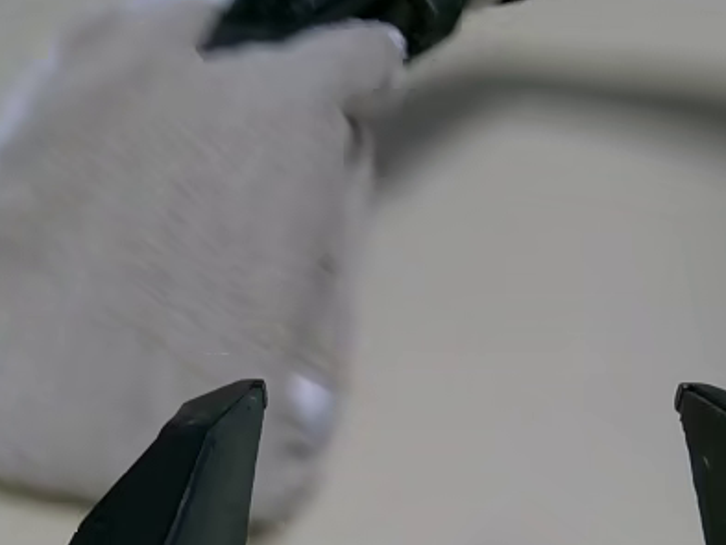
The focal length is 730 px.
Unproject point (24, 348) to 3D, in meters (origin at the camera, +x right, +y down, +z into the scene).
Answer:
(-0.117, 0.027, 0.256)

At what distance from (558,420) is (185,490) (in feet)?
0.55

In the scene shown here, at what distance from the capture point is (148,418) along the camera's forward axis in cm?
23.1

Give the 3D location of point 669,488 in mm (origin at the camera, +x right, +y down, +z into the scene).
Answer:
(92, 65, 209)

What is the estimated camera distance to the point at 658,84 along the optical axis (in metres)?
0.42

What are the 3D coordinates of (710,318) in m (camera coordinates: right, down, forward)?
(0.130, 0.017, 0.265)

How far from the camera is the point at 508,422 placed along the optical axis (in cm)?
23.1

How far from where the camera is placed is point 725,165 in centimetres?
34.8

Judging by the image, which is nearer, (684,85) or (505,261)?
(505,261)

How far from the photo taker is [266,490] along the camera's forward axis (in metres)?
0.21

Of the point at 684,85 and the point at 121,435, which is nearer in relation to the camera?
the point at 121,435

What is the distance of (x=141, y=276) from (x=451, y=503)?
0.14 m

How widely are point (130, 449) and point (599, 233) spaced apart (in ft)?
0.67

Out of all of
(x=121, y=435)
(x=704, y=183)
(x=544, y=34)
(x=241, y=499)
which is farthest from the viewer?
(x=544, y=34)

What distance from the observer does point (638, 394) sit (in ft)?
0.78

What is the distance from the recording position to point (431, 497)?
0.688 ft

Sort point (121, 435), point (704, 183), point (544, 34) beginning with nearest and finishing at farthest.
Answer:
point (121, 435), point (704, 183), point (544, 34)

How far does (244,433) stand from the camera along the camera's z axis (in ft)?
0.36

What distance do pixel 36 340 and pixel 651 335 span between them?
220 millimetres

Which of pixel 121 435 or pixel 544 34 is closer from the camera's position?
pixel 121 435

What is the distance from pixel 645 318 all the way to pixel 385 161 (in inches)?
5.70

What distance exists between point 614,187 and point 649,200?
0.02 m

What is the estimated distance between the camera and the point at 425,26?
30.2 centimetres
